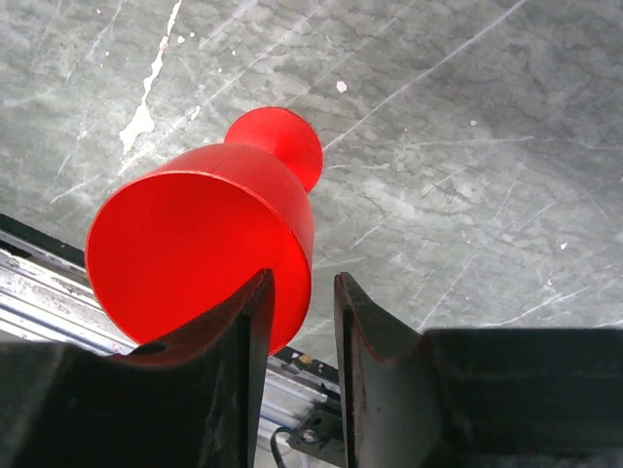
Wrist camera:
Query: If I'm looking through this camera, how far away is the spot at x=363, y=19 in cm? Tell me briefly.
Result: Somewhere near 24.6 centimeters.
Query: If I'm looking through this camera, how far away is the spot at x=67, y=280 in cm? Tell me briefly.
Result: Somewhere near 33.7 centimeters.
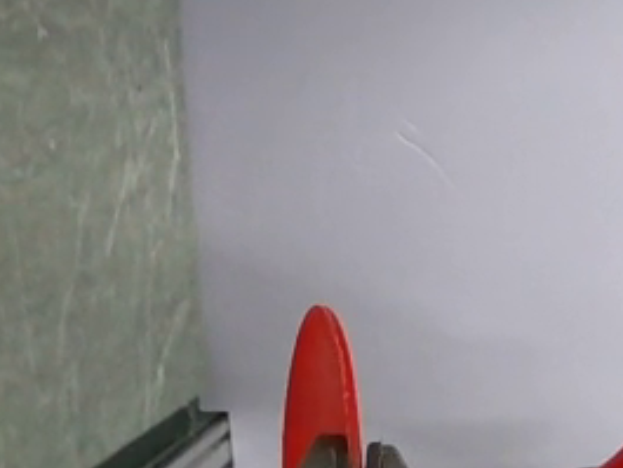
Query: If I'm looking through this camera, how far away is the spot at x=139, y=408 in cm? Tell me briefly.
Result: Somewhere near 69.9 centimeters.
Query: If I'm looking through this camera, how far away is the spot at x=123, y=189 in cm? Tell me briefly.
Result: Somewhere near 69.5 centimeters.
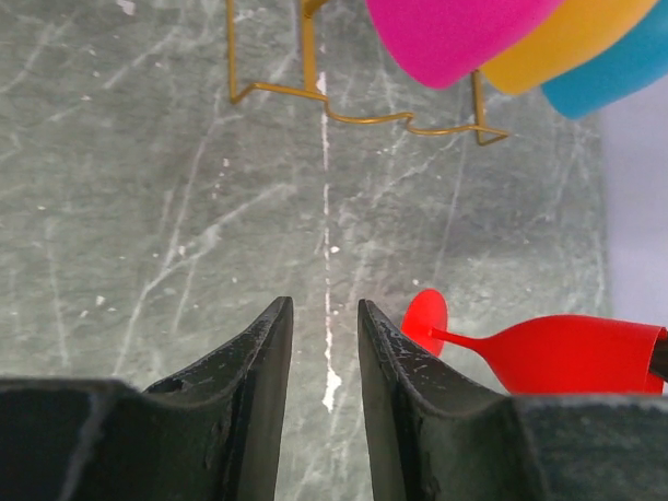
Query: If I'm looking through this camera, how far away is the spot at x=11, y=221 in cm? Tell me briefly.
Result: Somewhere near 26.9 centimeters.
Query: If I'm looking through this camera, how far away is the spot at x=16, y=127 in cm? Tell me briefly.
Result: Somewhere near 27.5 centimeters.
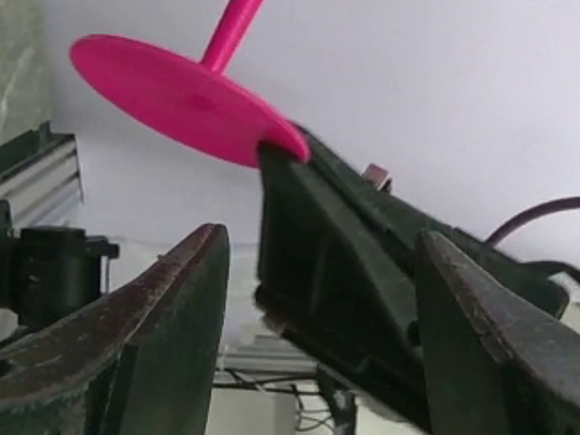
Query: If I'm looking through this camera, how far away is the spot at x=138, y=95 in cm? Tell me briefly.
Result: Somewhere near 20.8 centimeters.
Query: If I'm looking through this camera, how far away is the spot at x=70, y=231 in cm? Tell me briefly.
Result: Somewhere near 59.7 centimeters.
